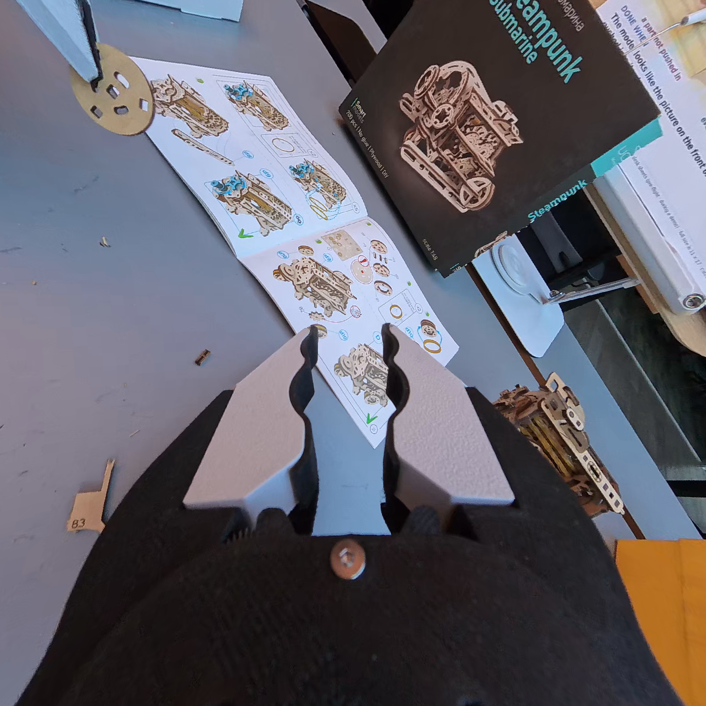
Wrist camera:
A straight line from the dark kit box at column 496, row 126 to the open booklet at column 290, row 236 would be 18.5cm long.
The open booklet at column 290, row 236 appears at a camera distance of 21.8cm.
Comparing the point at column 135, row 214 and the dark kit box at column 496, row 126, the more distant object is the dark kit box at column 496, row 126.
